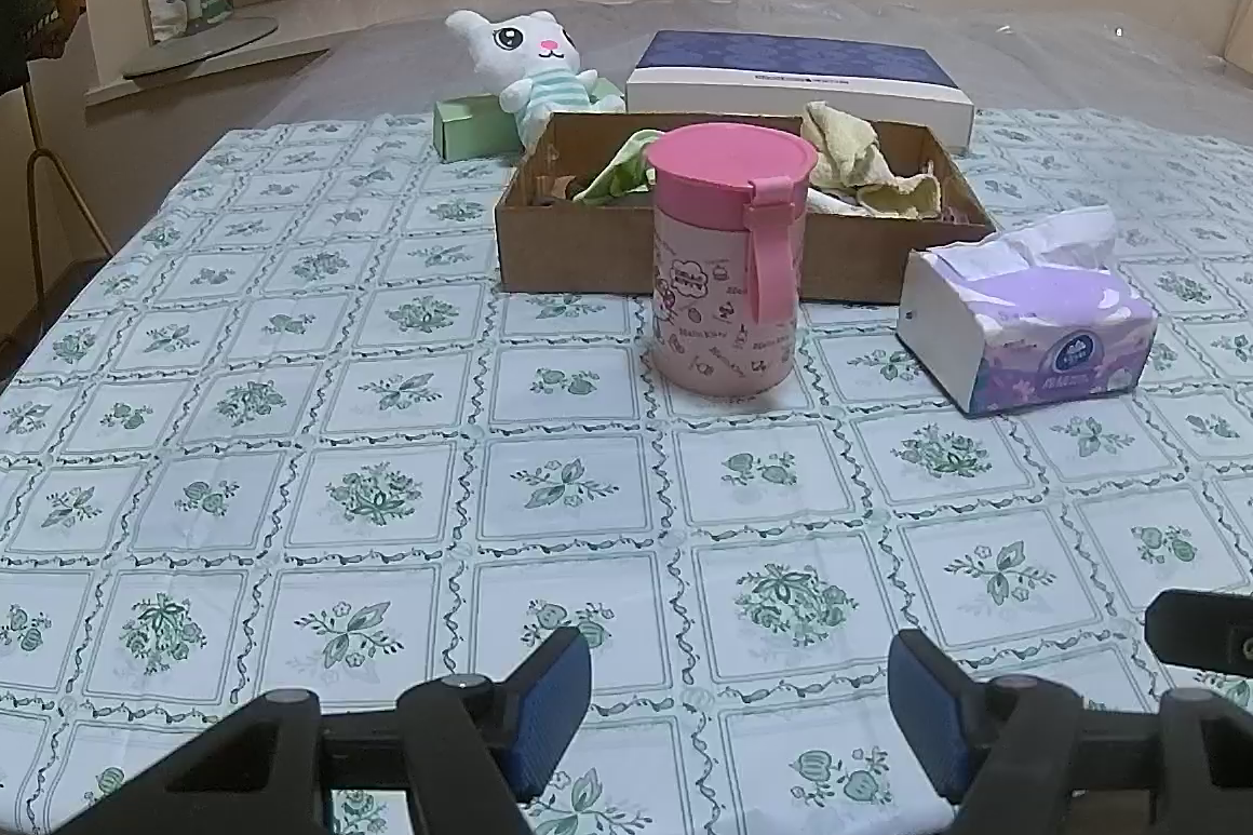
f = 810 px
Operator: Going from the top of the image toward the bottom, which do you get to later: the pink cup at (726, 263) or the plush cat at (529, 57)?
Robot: the pink cup
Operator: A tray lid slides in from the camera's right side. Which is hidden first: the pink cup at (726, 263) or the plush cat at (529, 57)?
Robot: the pink cup
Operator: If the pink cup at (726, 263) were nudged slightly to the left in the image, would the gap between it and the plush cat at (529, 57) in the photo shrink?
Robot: yes
